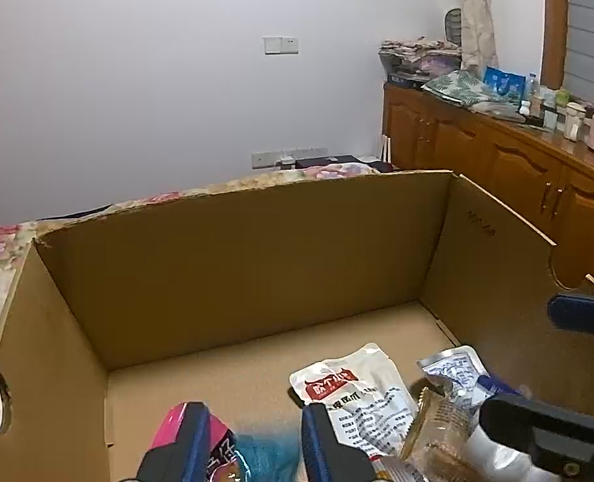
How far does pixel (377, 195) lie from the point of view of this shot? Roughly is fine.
0.27 m
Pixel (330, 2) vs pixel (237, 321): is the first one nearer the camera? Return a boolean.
false
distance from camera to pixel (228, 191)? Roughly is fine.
0.24 m
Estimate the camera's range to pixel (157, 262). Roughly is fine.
0.24 m
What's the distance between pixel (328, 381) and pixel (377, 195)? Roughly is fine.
0.13 m
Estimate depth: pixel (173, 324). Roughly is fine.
0.26 m
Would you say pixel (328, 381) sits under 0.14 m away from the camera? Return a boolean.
false
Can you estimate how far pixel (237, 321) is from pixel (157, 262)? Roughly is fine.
0.08 m
